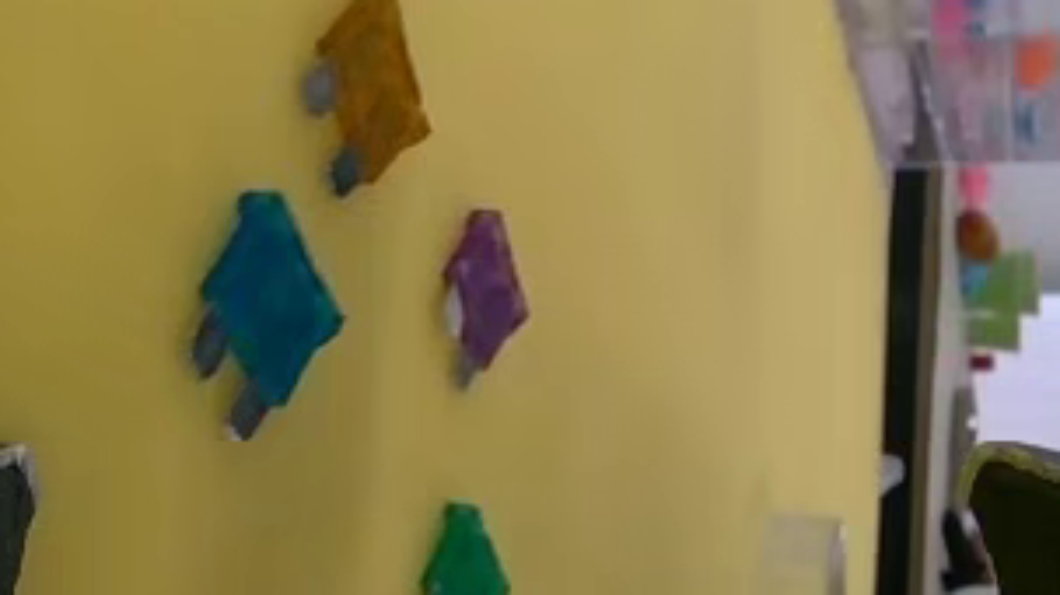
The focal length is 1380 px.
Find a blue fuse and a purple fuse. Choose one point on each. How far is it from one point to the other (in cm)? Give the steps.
Blue fuse: at (267, 316), depth ≈ 13.3 cm
Purple fuse: at (484, 306), depth ≈ 18.5 cm
Offset across the image ≈ 2.6 cm
Depth offset = 18.5 − 13.3 = 5.2 cm
Distance = √(offset across the image² + depth offset²) = √(2.6² + 5.2²) = 5.8 cm
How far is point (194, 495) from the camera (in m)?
0.124
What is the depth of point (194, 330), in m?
0.123
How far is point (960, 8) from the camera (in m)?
0.645
